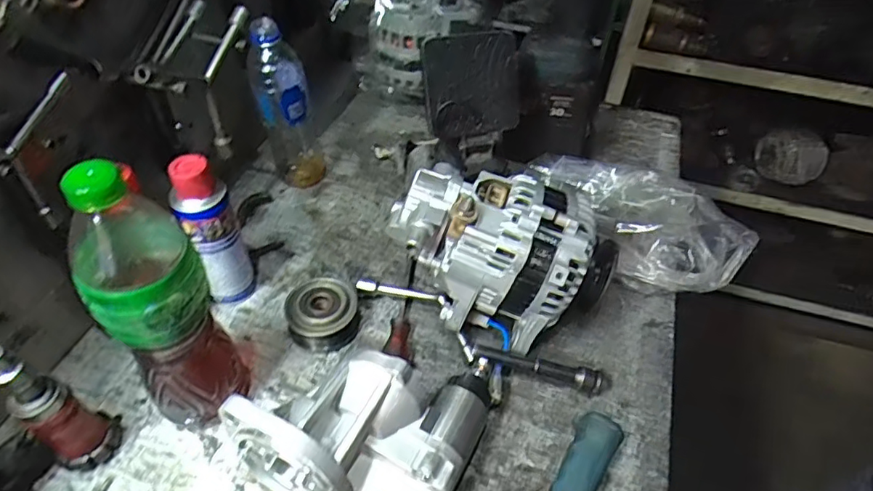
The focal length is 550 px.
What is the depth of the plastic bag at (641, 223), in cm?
65.7
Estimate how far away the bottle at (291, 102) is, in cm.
66.2
